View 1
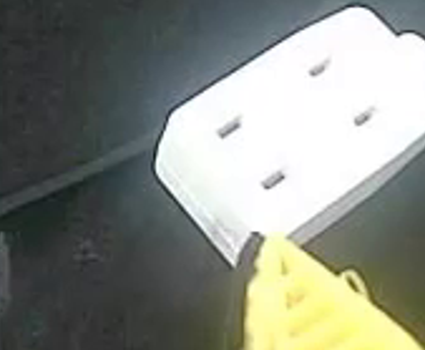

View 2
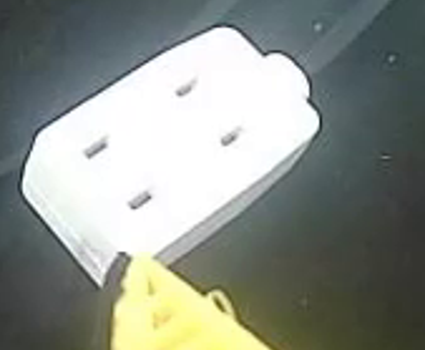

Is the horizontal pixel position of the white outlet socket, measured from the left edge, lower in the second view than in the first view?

yes

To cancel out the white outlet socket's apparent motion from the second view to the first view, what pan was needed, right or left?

right

